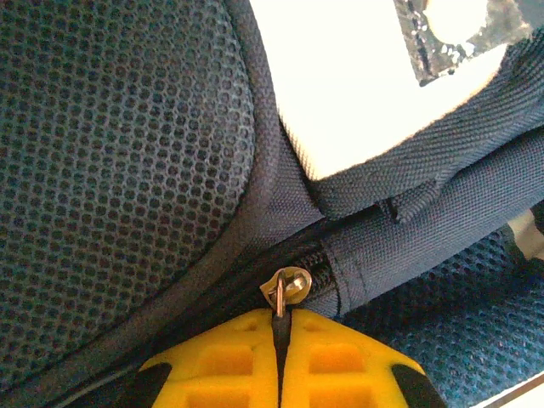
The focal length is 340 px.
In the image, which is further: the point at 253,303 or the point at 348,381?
the point at 253,303

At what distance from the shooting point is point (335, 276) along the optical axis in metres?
0.090

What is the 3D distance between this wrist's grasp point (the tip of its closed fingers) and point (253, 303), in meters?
0.009

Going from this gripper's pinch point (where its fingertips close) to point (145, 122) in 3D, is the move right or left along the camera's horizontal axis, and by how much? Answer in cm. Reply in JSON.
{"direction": "left", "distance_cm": 3.1}

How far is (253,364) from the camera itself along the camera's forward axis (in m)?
0.065

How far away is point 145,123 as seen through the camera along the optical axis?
79 millimetres

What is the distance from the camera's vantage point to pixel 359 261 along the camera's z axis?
0.092 m

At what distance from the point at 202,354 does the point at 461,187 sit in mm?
82

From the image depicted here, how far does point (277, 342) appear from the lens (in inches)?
2.92

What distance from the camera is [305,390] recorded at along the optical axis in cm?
5.7

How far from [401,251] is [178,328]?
0.065 m

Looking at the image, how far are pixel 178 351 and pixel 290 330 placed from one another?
0.084 feet

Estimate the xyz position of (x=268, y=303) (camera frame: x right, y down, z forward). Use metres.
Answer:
(-0.001, 0.027, 0.094)

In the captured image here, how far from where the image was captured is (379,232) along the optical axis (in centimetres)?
9.5

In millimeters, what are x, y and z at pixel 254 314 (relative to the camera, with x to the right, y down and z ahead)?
(-4, 28, 86)

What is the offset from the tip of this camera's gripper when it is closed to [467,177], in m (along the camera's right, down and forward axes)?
(0.056, -0.043, 0.003)

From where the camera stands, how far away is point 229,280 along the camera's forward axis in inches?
3.70

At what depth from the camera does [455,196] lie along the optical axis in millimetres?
96

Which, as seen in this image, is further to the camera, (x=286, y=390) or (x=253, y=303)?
(x=253, y=303)

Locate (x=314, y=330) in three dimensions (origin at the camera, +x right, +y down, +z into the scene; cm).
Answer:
(1.0, 2.9, 7.7)

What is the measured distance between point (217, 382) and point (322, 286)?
0.133ft

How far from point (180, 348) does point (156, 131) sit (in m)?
0.049

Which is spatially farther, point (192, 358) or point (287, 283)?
point (287, 283)
